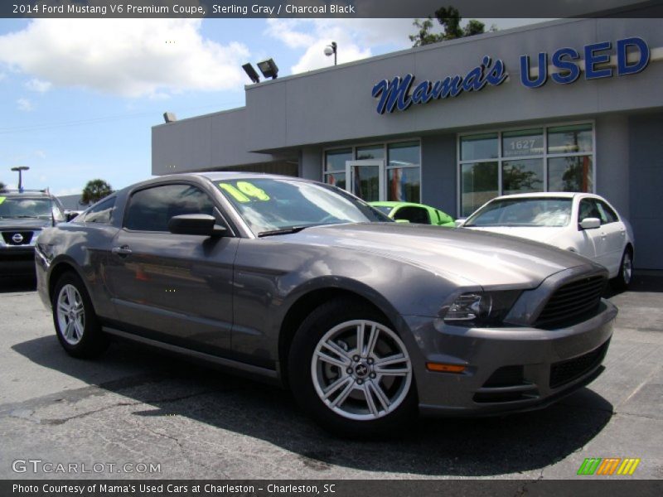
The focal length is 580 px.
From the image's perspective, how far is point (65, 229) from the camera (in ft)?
16.8

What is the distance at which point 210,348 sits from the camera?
12.1 feet

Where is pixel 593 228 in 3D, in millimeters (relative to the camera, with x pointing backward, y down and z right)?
(-7574, -263, 3398)

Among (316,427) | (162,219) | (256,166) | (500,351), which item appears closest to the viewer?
(500,351)

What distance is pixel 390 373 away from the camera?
296 centimetres

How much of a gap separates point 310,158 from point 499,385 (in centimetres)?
1415

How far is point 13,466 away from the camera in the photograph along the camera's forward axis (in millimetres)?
2869

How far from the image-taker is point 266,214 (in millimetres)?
3867

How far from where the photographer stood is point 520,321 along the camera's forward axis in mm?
2809

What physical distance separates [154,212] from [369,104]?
10.6m

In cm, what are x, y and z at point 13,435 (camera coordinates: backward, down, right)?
(-327, 105, -178)

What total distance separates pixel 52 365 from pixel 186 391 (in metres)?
1.49

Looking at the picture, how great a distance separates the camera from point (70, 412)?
11.9 feet

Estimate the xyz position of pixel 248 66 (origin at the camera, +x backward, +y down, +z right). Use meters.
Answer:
(-18.17, -5.65, -2.59)

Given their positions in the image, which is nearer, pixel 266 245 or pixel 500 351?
pixel 500 351

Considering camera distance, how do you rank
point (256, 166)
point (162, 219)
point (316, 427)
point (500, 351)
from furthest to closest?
point (256, 166)
point (162, 219)
point (316, 427)
point (500, 351)

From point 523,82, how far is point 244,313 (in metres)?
9.96

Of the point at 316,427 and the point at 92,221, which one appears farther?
the point at 92,221

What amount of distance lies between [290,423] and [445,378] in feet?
3.60

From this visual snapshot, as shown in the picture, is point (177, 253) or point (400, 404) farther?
point (177, 253)

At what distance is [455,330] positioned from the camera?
9.00ft

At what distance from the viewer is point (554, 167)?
12344 millimetres

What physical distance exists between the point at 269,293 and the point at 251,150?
1454cm
